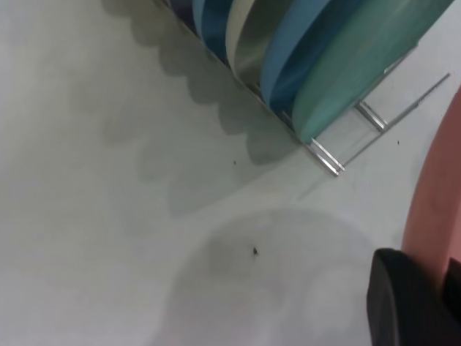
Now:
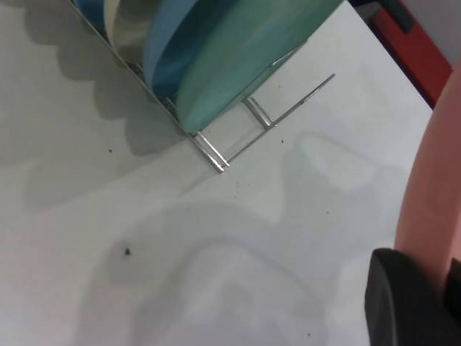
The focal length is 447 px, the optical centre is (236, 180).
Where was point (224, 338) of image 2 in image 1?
[349, 335]
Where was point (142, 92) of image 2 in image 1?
[259, 107]
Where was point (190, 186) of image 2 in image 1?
[307, 191]
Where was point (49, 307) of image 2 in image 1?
[193, 299]
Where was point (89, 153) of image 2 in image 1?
[217, 165]
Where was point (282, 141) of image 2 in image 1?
[398, 142]
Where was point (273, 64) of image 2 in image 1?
[384, 71]
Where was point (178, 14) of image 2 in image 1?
[293, 36]
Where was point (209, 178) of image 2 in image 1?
[325, 182]
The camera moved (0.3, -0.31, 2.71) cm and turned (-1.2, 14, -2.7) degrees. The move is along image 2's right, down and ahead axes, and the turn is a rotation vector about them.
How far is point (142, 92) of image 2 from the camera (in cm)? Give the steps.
In image 1: (259, 107)
Lens distortion: small
Without the rotation = (259, 107) rotated by (1.2, -14, 2.7) degrees = (152, 95)
Parallax in x = 152 - 142 = 10 px
Pixels from centre = 152 - 236 = -84 px
Depth = (focal length * move right - pixels from centre * move ahead) / parallax = (447 * 0.3 - (-84) * 2.71) / 10 = (134.1 - (-227.64)) / 10 = 361.74 / 10 = 36.2 cm
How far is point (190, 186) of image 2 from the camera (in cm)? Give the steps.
In image 1: (307, 191)
Lens distortion: small
Without the rotation = (307, 191) rotated by (1.2, -14, 2.7) degrees = (197, 182)
Parallax in x = 197 - 190 = 7 px, too small to triangulate
Estimated depth ≈ 36.3 cm
